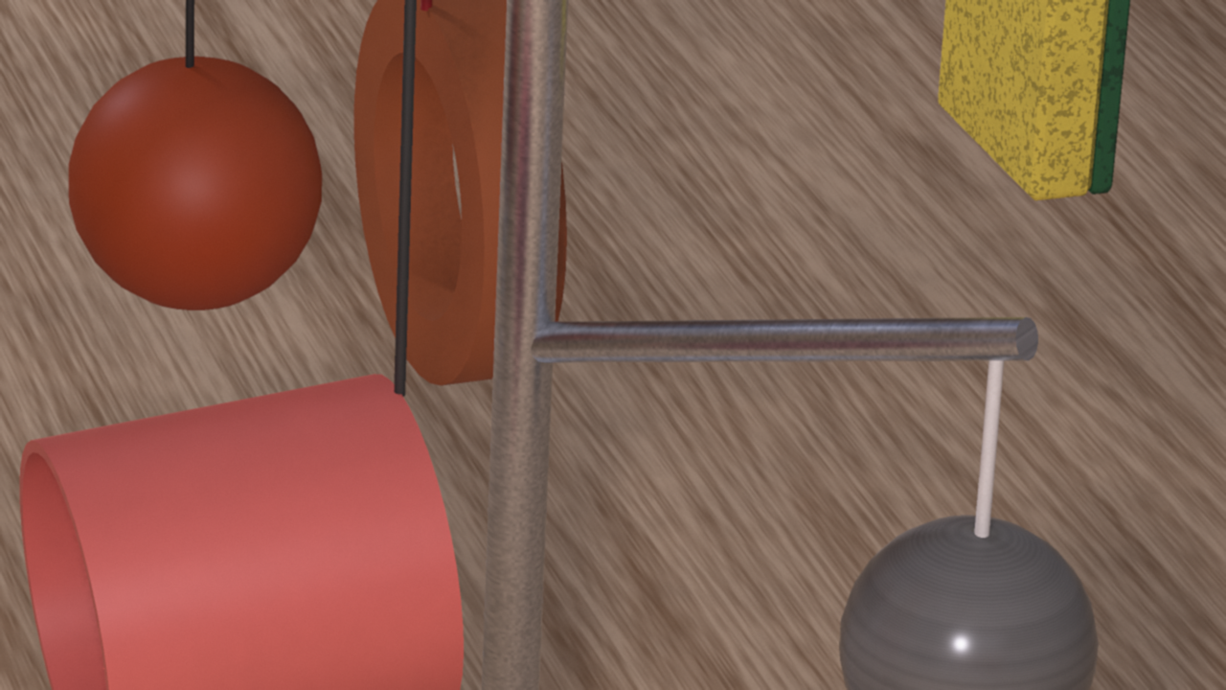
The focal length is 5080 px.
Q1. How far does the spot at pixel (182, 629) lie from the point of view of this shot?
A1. 1.20 m

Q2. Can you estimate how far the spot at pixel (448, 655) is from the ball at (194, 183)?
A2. 0.15 m

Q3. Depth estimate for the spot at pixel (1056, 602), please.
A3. 1.29 m

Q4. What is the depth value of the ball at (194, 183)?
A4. 1.30 m

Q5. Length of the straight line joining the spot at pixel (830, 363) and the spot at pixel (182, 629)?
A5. 0.66 m

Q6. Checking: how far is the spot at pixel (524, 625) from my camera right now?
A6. 1.39 m

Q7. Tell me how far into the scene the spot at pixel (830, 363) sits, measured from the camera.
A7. 1.83 m

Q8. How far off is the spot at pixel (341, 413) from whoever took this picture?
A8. 1.23 m

